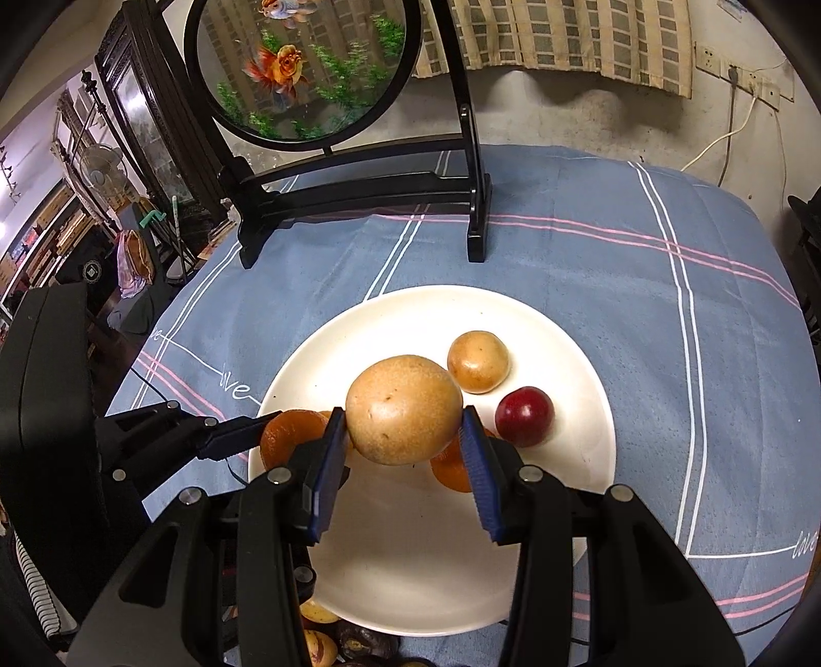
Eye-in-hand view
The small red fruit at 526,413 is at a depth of 0.174 m.
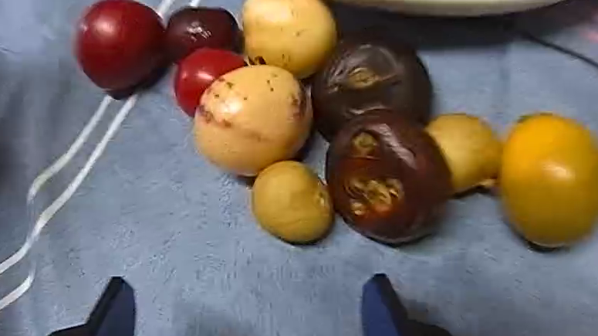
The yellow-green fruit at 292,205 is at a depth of 0.148 m.
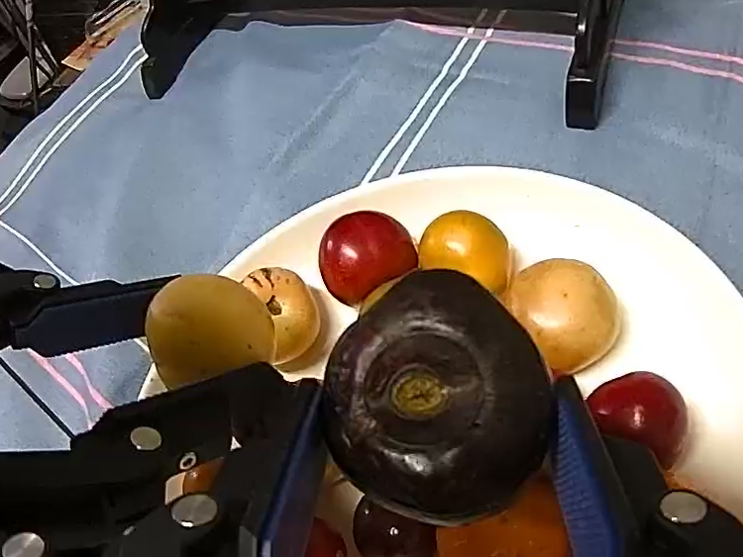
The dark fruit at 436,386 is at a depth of 0.106 m.
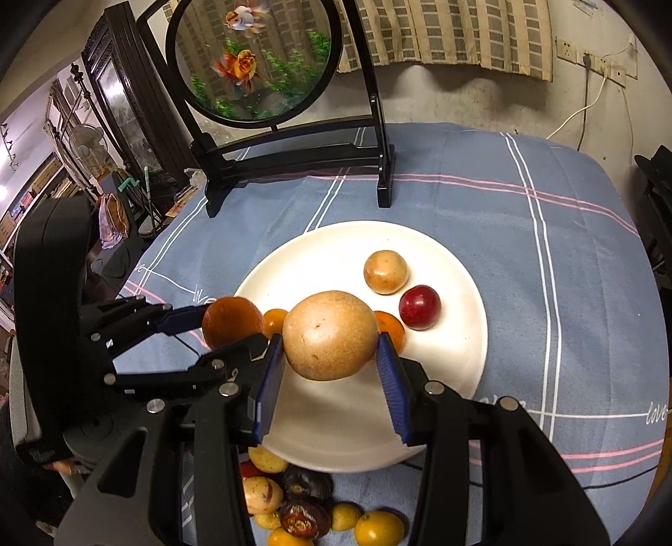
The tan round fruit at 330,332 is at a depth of 0.106 m.
